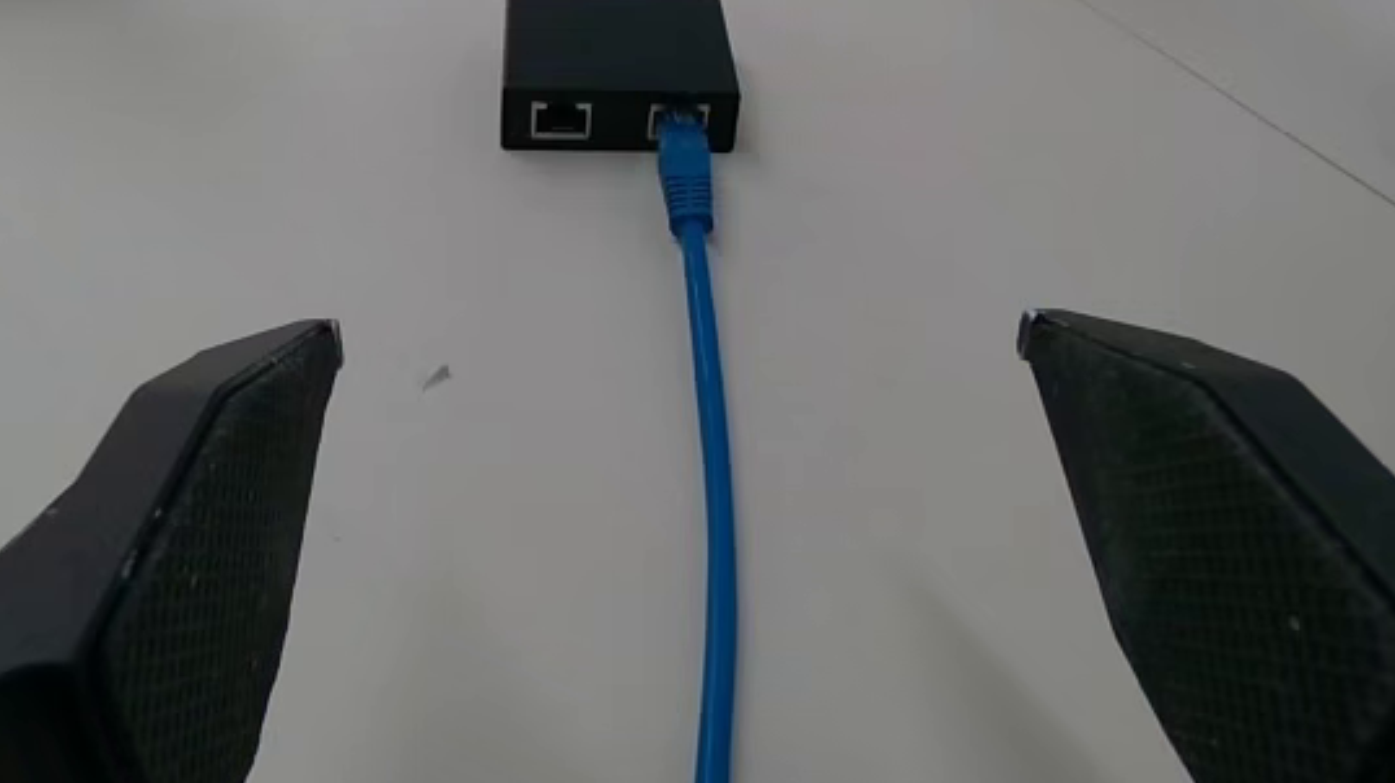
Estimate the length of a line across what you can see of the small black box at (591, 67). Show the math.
True span ≈ 5.3 cm
Endpoints: (507, 67), (735, 69)
Apparent span = sqrt((735 - 507)^2 + (69 - 67)^2) = 228 px
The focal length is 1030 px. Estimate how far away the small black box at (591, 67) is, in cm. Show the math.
Depth = focal length * true span / apparent span = 1030 * 5.3 / 228 = 23.9 cm
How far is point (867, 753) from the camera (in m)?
0.15
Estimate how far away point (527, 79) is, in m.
0.23
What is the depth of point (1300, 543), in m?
0.06
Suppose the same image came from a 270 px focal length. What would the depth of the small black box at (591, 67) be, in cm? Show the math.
Depth = focal length * true span / apparent span = 270 * 5.3 / 228 = 6.3 cm
